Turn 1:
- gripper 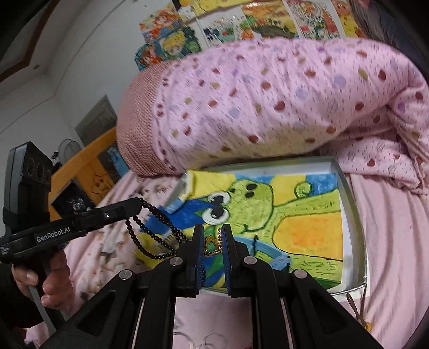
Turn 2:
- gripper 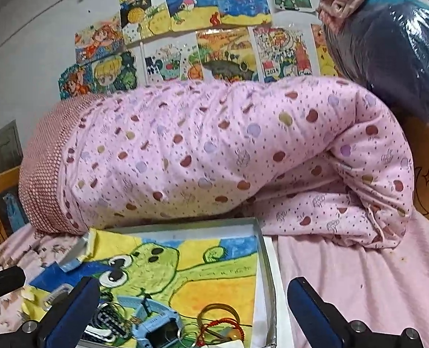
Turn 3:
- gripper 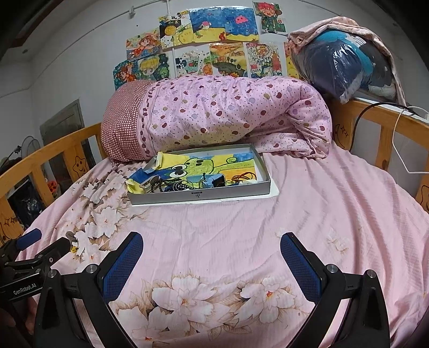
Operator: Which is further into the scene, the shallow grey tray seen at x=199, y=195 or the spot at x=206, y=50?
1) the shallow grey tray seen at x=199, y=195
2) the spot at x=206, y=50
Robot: 2)
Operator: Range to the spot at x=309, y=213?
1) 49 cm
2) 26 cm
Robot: 2)
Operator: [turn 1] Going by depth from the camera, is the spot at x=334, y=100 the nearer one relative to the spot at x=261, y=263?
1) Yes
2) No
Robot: 2)
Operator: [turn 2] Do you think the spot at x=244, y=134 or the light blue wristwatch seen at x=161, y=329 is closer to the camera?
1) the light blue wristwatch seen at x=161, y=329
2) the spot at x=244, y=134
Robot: 1)
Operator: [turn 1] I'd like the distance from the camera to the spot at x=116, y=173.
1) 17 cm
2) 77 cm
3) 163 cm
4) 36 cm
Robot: 3)
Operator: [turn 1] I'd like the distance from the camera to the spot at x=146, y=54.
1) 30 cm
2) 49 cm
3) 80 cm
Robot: 3)
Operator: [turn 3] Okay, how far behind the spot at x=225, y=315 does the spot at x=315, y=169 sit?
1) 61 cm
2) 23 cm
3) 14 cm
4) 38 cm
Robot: 2)
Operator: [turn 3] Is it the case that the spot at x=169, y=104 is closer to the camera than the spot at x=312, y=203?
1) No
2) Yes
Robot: 1)
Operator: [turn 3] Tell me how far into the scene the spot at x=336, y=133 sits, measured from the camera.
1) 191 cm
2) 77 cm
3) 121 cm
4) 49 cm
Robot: 4)
